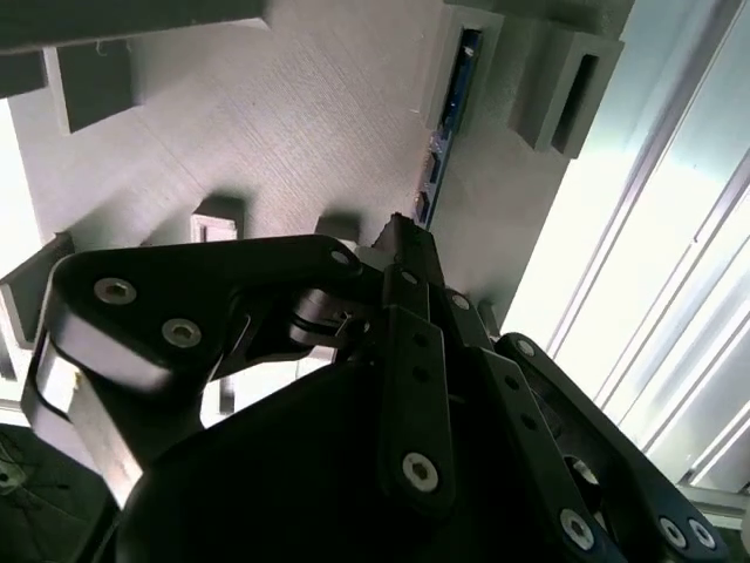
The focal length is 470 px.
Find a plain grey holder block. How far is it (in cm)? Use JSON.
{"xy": [574, 70], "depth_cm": 13.5}
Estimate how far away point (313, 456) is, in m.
0.069
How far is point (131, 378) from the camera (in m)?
0.072
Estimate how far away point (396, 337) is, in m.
0.093
